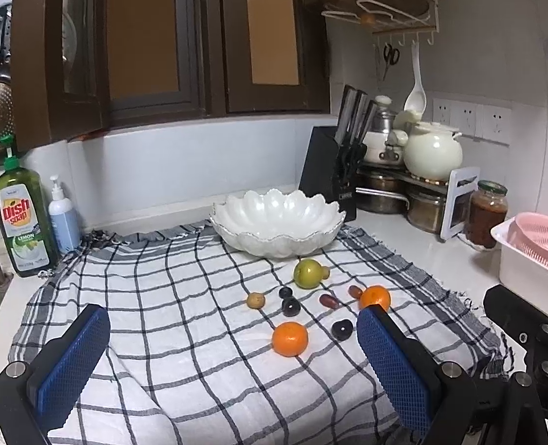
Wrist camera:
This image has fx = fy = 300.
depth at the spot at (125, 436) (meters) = 0.215
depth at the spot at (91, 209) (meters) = 0.603
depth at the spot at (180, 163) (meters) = 0.681
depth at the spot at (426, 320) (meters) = 0.390
